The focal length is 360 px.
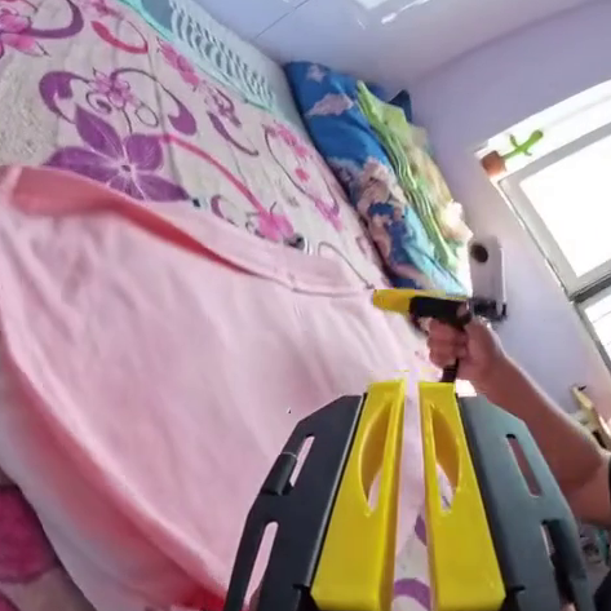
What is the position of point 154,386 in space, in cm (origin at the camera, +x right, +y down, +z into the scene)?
(-9.5, 4.5, 21.6)

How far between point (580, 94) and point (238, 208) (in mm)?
1688

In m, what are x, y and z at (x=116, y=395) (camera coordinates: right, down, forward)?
(-0.109, 0.044, 0.193)

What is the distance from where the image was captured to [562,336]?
1.174m

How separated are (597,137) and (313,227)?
147.2 cm

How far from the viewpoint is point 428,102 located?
5.086 feet

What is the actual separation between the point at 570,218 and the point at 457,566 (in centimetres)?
166.1

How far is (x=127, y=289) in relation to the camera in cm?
24.4

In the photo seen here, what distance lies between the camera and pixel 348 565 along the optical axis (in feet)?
0.193

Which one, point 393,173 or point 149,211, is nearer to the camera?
point 149,211

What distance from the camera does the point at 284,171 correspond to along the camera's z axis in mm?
714

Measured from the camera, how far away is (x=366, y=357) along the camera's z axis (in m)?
0.493

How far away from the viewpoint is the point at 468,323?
393mm

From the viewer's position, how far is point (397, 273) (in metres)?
0.868

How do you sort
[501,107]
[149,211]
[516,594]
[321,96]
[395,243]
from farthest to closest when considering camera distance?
[501,107]
[321,96]
[395,243]
[149,211]
[516,594]

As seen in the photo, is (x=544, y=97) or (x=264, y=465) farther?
(x=544, y=97)

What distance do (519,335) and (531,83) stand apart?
3.891 ft

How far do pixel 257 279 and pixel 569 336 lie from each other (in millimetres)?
1320

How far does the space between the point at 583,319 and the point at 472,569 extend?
1.681 m

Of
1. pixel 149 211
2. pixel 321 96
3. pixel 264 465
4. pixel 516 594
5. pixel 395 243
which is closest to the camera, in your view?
pixel 516 594

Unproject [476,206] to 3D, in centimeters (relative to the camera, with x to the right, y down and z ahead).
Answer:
(68.5, -44.7, 140.6)

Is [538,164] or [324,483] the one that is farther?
[538,164]

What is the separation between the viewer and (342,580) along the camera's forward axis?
5.6 cm
